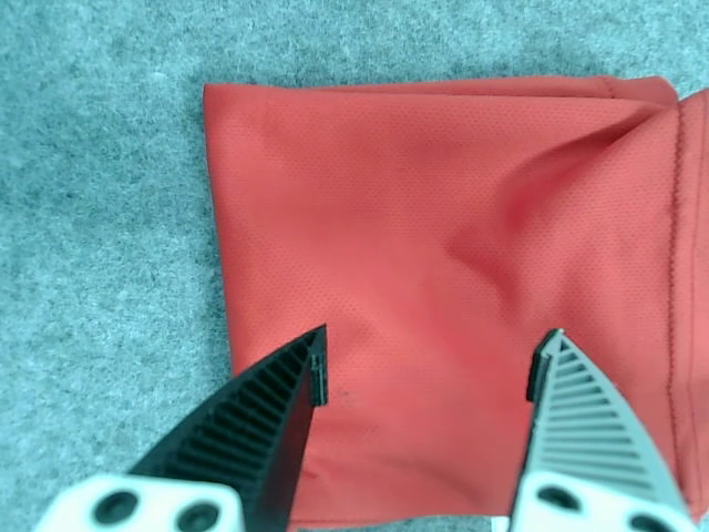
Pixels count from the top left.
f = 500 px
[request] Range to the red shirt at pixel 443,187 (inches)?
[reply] Somewhere near 6.1 in.
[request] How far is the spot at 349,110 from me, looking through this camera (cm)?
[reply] The spot at 349,110 sits about 15.2 cm away.
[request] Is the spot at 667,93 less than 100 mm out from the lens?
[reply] nope
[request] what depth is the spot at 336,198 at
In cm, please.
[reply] Depth: 15.7 cm.
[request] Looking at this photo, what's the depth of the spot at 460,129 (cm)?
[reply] 15.3 cm, roughly.
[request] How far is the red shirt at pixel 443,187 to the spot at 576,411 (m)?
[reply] About 0.082 m apart.
